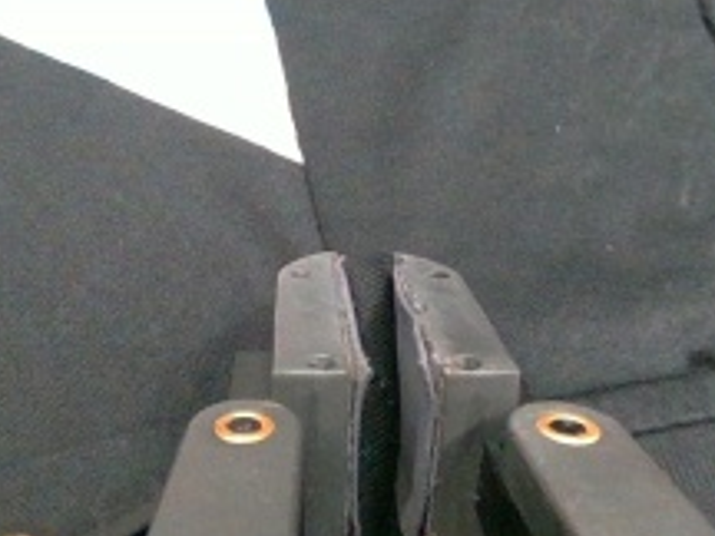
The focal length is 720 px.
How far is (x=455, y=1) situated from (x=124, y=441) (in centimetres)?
12.9

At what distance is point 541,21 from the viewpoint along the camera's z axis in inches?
6.74

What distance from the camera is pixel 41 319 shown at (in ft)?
0.376

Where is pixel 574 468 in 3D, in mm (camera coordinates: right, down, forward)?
(19, 18, 66)

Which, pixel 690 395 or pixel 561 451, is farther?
pixel 690 395

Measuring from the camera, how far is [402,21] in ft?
0.540

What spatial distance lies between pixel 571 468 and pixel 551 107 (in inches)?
4.20

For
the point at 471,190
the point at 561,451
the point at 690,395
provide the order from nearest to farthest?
the point at 561,451, the point at 690,395, the point at 471,190

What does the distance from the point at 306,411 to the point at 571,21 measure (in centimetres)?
13.1

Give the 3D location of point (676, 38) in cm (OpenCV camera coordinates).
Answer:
(7.4, -5.4, 17.5)

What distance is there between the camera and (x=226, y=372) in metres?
0.096

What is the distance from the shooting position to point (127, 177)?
0.131 meters

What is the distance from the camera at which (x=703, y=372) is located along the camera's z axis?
0.332ft

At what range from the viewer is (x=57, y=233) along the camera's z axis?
12.3 centimetres

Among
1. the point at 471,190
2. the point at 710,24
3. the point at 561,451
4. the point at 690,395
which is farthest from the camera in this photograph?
the point at 710,24

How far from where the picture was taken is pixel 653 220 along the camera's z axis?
14.3 cm

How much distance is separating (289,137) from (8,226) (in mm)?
55

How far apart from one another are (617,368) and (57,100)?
0.368 ft

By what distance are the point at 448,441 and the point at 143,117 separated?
9.3cm

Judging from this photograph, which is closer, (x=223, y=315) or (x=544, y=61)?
(x=223, y=315)

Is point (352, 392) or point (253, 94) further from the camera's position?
point (253, 94)

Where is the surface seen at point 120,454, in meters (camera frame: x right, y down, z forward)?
(-0.030, 0.023, 0.087)

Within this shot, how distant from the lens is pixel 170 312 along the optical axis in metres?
0.119
